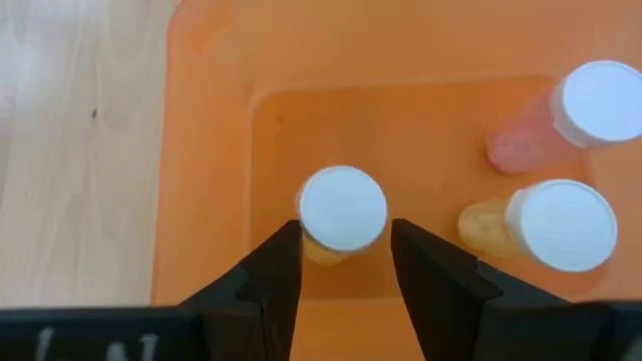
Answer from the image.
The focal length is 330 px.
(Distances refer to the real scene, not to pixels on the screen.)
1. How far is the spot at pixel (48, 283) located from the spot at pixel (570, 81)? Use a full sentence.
The spot at pixel (570, 81) lies at a distance from the spot at pixel (48, 283) of about 23.8 cm.
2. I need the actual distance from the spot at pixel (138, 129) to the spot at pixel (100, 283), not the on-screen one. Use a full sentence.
The direct distance between the spot at pixel (138, 129) and the spot at pixel (100, 283) works out to 8.1 cm.
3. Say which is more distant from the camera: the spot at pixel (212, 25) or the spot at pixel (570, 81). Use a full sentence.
Looking at the spot at pixel (212, 25) and the spot at pixel (570, 81), the one further back is the spot at pixel (212, 25).
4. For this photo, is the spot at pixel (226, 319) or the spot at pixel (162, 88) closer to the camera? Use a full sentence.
Between the spot at pixel (226, 319) and the spot at pixel (162, 88), the lens is nearest to the spot at pixel (226, 319).
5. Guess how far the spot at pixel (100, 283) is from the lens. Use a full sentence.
By my estimate, the spot at pixel (100, 283) is 16.2 cm from the camera.
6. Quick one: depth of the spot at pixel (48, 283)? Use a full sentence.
From the lens, the spot at pixel (48, 283) is about 16.4 cm away.
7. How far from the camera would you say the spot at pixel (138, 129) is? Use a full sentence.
By my estimate, the spot at pixel (138, 129) is 17.5 cm from the camera.
